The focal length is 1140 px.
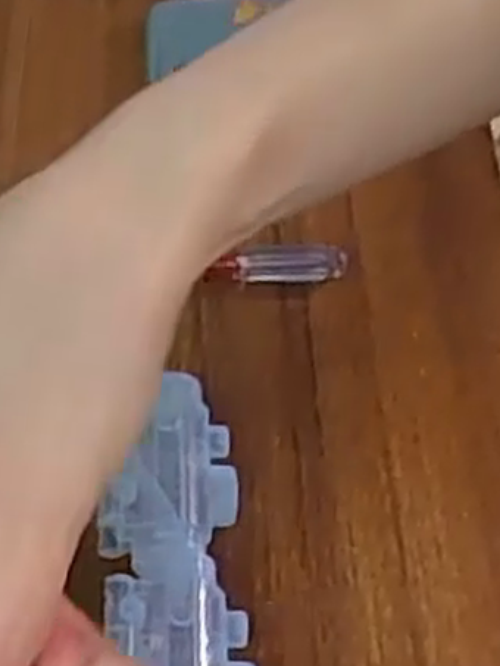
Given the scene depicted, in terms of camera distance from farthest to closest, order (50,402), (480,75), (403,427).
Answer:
(403,427)
(480,75)
(50,402)

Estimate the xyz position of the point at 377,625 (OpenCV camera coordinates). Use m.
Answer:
(0.041, 0.094, 0.366)

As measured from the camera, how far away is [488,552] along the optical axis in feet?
1.254

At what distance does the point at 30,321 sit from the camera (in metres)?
0.207

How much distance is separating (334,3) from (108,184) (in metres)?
0.082

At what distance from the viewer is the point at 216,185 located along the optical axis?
23.0cm

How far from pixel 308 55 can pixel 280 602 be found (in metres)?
0.187

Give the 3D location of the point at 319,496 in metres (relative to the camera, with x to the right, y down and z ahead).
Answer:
(0.024, 0.057, 0.394)

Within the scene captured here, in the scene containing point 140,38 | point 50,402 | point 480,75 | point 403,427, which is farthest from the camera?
point 140,38

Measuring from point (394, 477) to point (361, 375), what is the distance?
0.045m

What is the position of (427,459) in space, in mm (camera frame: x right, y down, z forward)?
(61, 45, 404)

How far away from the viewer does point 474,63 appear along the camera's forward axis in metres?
0.300

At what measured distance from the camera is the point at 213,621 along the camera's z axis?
0.344m

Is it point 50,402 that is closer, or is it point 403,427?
point 50,402

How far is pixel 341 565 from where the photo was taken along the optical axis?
0.378 meters

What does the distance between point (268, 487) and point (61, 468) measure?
19.0cm

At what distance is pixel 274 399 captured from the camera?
0.418 metres

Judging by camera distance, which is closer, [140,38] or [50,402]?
[50,402]

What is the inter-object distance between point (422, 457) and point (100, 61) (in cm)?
24.7

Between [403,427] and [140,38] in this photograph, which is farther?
[140,38]

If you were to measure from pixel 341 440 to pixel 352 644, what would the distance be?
7.8 centimetres

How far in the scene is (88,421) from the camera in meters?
0.212

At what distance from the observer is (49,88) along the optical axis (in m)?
0.517
